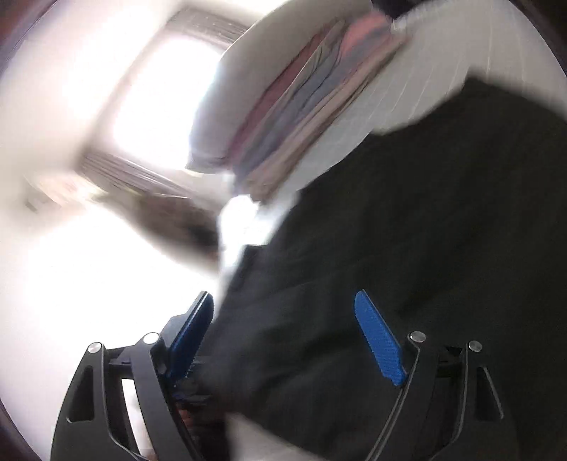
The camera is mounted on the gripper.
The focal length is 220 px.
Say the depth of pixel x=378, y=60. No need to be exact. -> 0.49 m
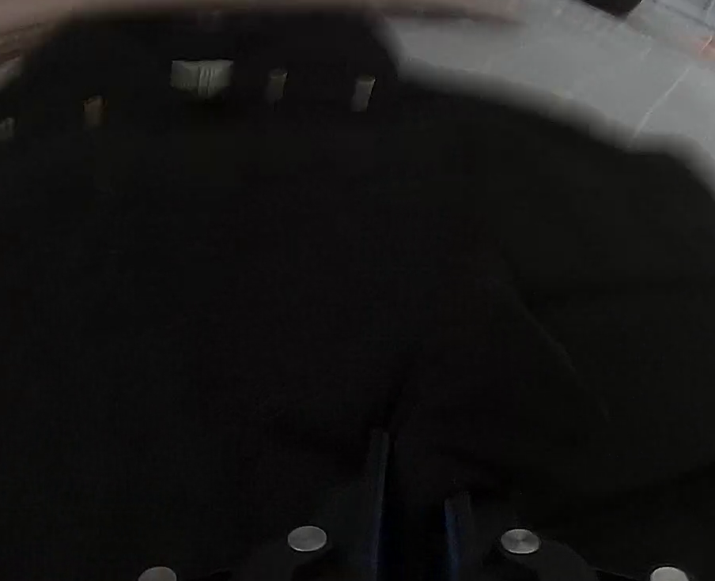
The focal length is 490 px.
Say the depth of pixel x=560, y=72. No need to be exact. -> 0.46 m
